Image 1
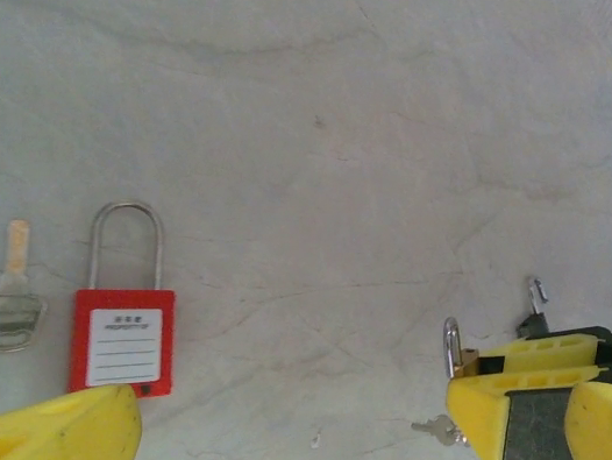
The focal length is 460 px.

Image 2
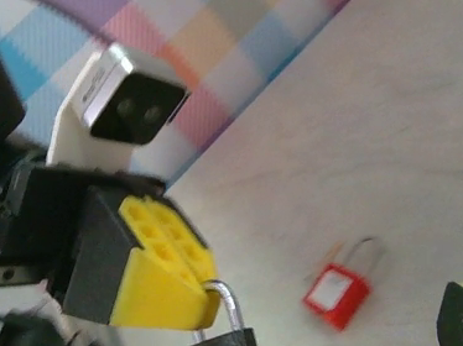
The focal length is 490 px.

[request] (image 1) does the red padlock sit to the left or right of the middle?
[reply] left
